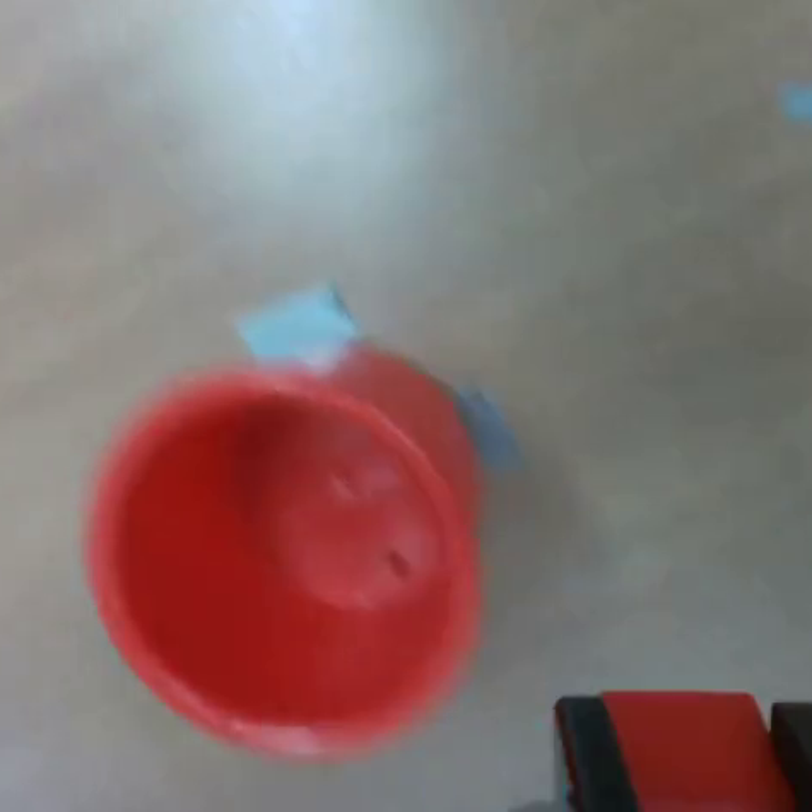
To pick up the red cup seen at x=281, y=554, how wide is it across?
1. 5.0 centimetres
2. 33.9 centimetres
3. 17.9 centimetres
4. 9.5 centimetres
4.
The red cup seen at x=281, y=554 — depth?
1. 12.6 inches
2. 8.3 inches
1.
